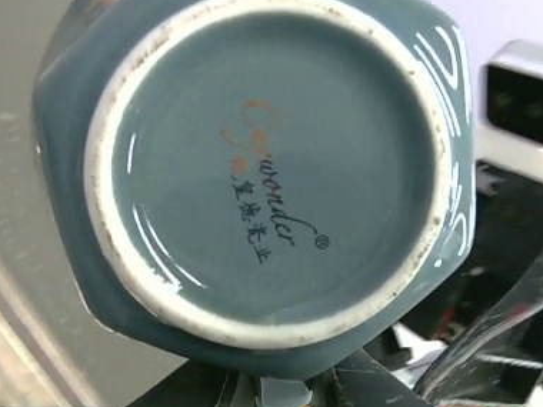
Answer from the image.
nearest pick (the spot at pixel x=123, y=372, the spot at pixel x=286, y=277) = spot at pixel x=286, y=277
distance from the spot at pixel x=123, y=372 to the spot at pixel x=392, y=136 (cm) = 42.4
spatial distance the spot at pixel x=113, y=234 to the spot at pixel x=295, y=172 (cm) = 2.5
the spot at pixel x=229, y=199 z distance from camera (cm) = 7.3
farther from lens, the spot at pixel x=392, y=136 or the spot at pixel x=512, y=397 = spot at pixel x=512, y=397
